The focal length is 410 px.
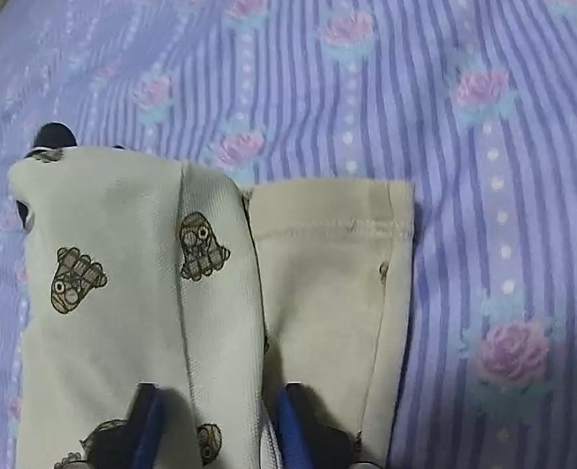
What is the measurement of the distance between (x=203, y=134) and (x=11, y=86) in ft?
1.059

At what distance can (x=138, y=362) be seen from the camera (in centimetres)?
10.6

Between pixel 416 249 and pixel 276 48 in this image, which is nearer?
pixel 416 249

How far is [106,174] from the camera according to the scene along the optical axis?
116 mm

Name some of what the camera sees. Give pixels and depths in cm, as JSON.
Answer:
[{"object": "garment", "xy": [140, 260], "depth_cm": 11.4}]

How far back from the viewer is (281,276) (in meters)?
0.121

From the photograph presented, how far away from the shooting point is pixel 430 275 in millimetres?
111

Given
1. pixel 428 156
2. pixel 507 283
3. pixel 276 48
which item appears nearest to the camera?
pixel 507 283

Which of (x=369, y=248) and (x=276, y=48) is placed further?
(x=276, y=48)

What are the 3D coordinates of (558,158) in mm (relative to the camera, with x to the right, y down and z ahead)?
(80, -24, 101)

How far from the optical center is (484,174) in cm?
11.2

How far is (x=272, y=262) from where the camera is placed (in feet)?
0.402

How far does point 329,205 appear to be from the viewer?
0.397 feet

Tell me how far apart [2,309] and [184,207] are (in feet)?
0.610

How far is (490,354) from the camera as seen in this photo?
9.6 centimetres

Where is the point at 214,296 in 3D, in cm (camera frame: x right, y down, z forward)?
(-2.1, 1.8, 11.7)

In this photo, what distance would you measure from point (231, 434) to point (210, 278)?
0.149 feet

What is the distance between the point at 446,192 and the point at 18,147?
306 mm
